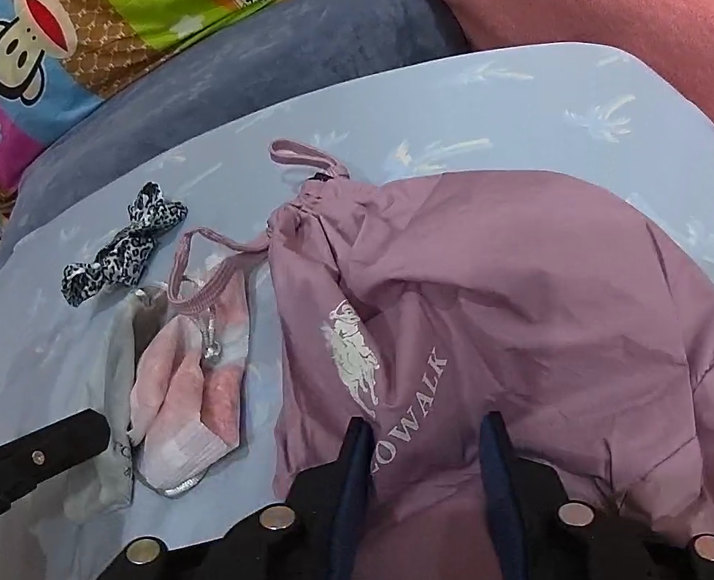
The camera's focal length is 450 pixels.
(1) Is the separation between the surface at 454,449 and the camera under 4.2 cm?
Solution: No
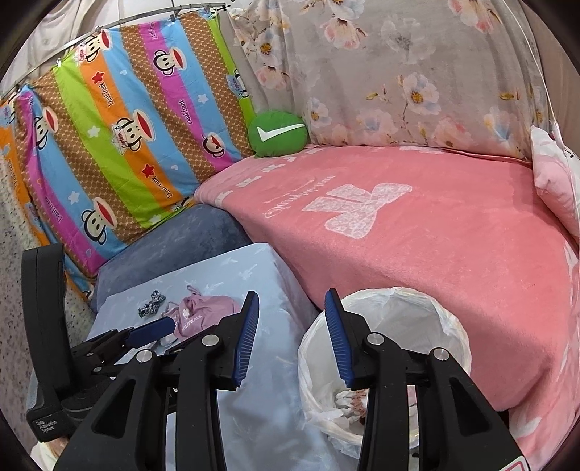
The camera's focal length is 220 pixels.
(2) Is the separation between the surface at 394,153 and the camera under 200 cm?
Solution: Yes
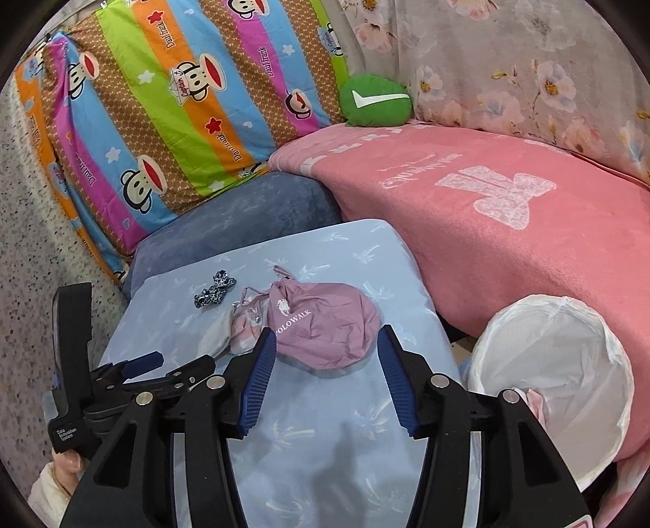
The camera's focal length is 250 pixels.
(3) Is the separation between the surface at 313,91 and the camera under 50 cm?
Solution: No
